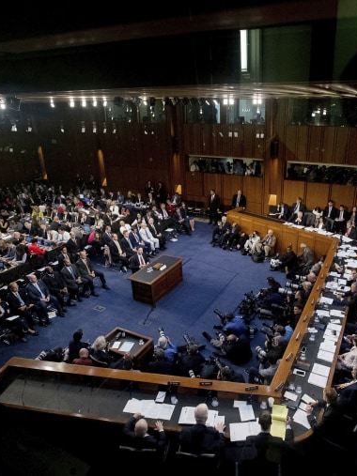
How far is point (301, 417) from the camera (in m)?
4.49
